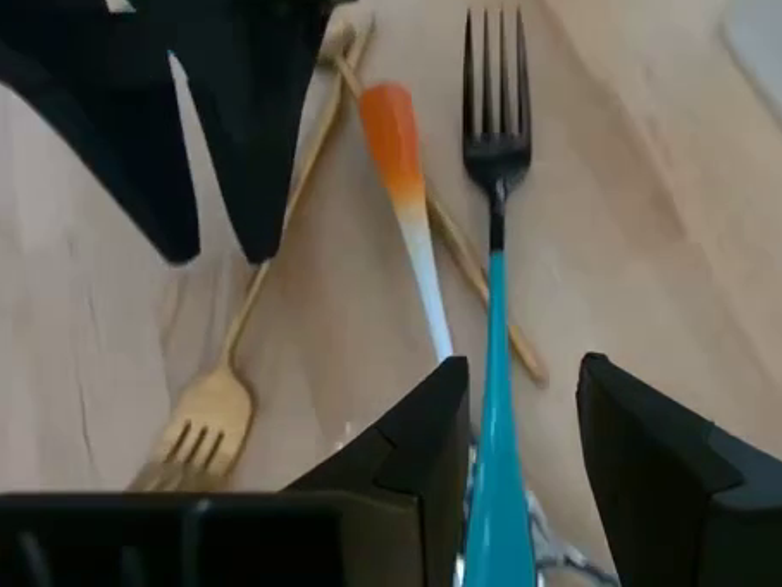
Question: Quick check: the teal handle near (498, 534) or the blue-handled fork, which is closer to the claw?
Answer: the teal handle

